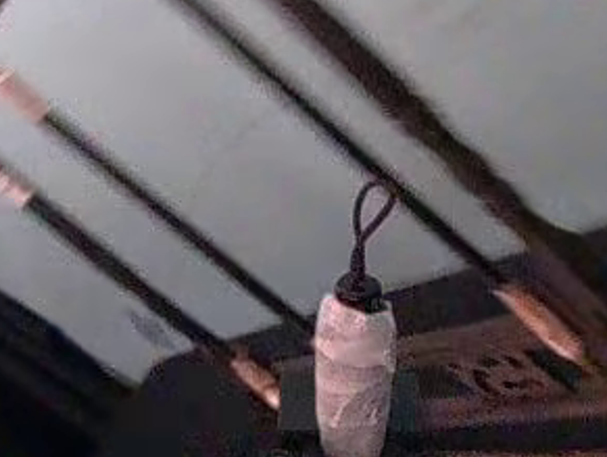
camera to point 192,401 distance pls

Estimated at 0.867m.

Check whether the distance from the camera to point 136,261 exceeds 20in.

Yes.

